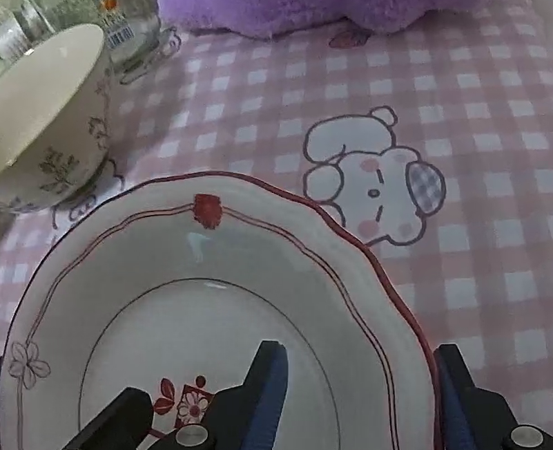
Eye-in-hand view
Between pixel 355,363 and pixel 447,86, the lens is nearest to pixel 355,363.
Between pixel 145,143 and pixel 482,108, the lens is nearest to pixel 482,108.
Between pixel 204,404 and pixel 85,207, the lens is nearest to pixel 204,404.
The depth of pixel 317,44 is 0.251 m.
Measured point to point, pixel 204,404 and pixel 317,44 are 0.213 m apart.
